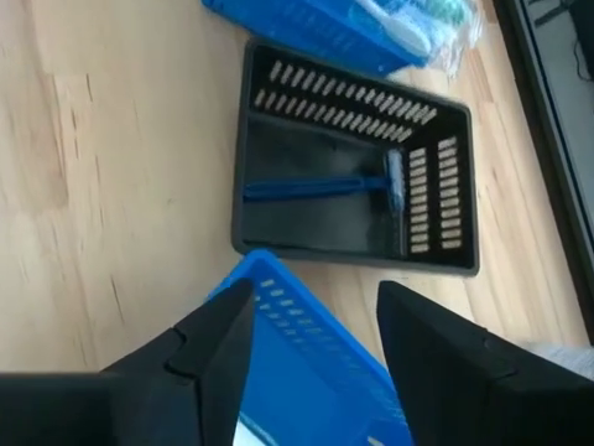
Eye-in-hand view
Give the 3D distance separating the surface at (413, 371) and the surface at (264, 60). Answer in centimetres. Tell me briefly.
Looks like 18.5 cm.
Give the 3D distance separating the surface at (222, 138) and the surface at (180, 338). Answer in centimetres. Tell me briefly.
Looks like 19.0 cm.
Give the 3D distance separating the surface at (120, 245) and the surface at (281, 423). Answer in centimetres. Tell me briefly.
Looks like 13.3 cm.
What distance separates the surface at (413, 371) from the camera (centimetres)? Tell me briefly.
That's 8.3 cm.
